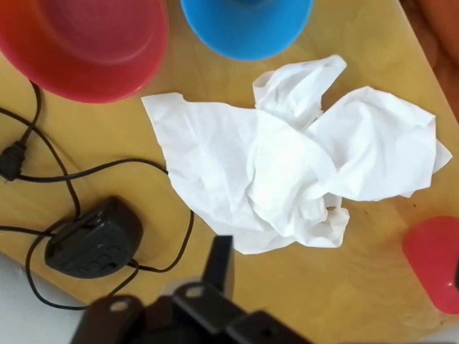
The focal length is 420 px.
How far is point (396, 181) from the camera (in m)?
0.388
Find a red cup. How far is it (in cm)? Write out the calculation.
Location: (436, 266)
Edge pixels: (435, 217), (438, 309)
Span in pixels = √((438 − 435)² + (309 − 217)²) = 92 px
Physical span ≈ 9.8 cm
Depth = focal length × physical span ÷ span in pixels = 420 × 9.8 ÷ 92 = 44.7 cm
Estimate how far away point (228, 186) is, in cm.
38.8
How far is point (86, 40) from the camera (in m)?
0.321
